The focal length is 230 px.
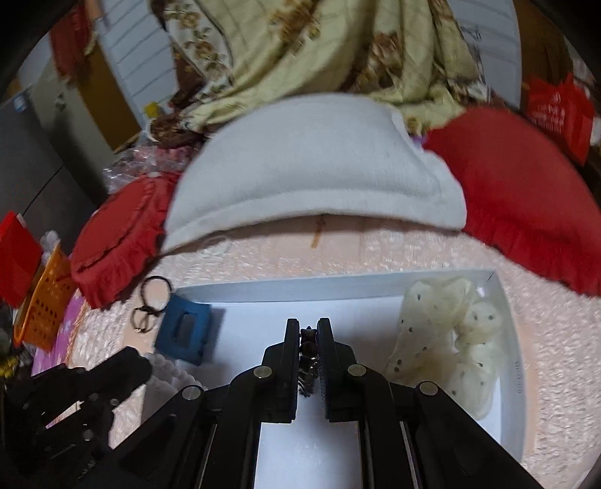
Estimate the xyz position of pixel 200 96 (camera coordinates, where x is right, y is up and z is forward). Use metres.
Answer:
(-0.372, 0.617, 0.610)

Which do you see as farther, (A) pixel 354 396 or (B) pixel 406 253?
(B) pixel 406 253

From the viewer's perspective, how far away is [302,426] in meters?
0.159

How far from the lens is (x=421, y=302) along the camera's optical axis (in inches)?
6.53

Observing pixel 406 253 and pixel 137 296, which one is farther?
pixel 137 296

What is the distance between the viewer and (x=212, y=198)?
0.264 metres

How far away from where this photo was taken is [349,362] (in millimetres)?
87

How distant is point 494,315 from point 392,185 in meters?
0.153

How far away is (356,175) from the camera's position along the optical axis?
0.212m

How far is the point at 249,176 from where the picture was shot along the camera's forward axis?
0.803 feet

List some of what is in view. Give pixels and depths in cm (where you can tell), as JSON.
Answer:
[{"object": "cream dotted scrunchie", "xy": [451, 339], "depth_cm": 14.3}, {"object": "orange basket", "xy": [45, 312]}, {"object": "dark bracelet", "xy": [308, 361]}]

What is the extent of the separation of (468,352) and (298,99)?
38.9cm

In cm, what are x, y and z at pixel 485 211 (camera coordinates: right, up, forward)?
(22.6, 6.9, 21.4)

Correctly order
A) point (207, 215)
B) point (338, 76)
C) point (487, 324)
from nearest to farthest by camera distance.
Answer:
point (487, 324) → point (207, 215) → point (338, 76)

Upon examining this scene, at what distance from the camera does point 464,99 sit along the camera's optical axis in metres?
0.455

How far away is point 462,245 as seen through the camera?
216 millimetres

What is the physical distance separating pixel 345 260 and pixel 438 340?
0.132 metres

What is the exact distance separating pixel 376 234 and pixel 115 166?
917 millimetres
